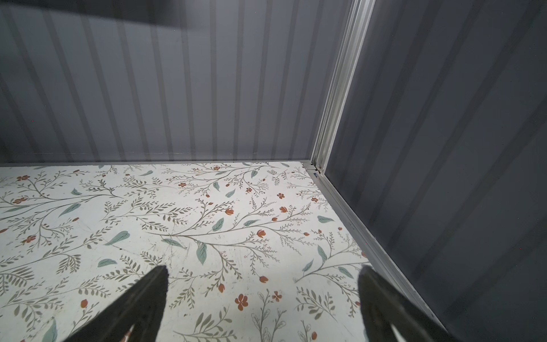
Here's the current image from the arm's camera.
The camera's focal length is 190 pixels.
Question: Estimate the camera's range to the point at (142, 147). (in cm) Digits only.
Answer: 48.7

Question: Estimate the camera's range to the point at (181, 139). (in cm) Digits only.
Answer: 49.7

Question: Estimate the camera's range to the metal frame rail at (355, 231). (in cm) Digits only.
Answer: 37.2

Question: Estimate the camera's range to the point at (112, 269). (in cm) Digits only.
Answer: 25.6

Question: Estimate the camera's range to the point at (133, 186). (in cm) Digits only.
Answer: 39.2

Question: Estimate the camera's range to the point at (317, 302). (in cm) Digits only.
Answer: 25.0

